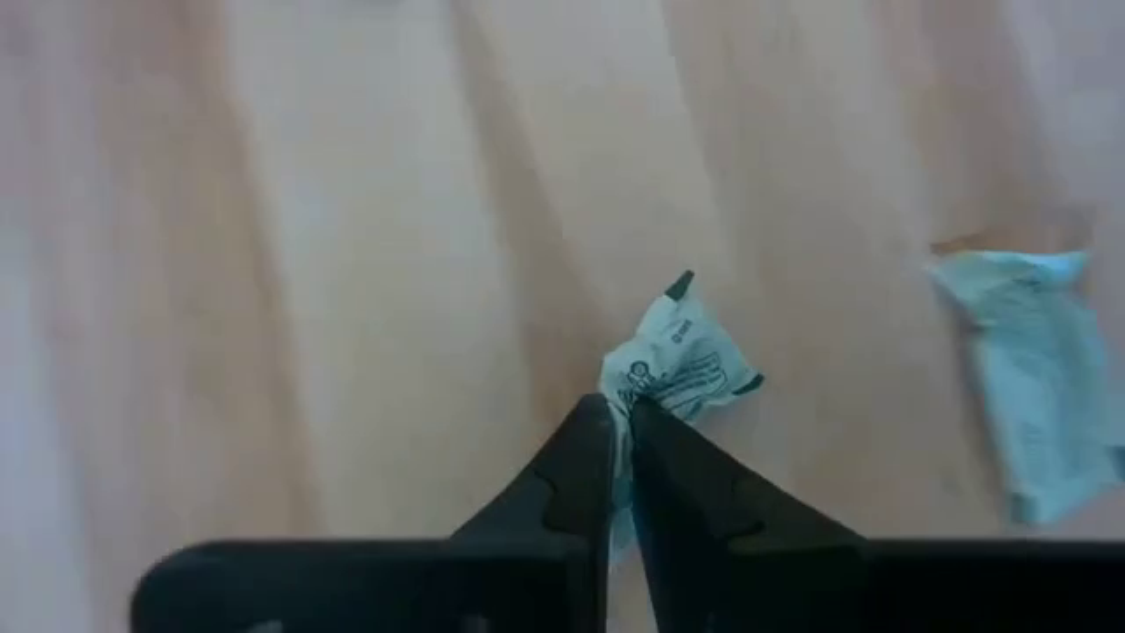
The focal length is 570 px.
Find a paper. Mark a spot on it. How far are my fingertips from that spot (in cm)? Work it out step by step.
Where the fingertips would meet: pixel (620, 421), depth ≈ 11.0 cm
Paper: pixel (1037, 340), depth ≈ 11.7 cm
Ahead = object depth - fingertip depth = 11.7 - 11.0 = 0.7 cm
Right of the fingertips ≈ 8.7 cm
Down from the fingertips ≈ -1.5 cm
Total distance = √(ahead² + right² + down²) = √(0.7² + 8.7² + (-1.5)²) = 8.9 cm
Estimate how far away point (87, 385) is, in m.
0.106
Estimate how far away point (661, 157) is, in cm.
11.9
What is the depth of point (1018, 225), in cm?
12.5
